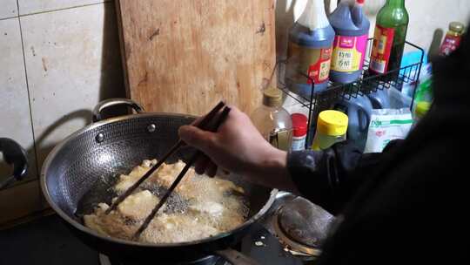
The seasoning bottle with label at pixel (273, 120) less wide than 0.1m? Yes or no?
yes
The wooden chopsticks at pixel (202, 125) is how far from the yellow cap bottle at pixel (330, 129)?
approximately 0.4m
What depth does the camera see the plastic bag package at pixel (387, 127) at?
approximately 1.7m
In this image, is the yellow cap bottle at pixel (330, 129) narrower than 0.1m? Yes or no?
yes
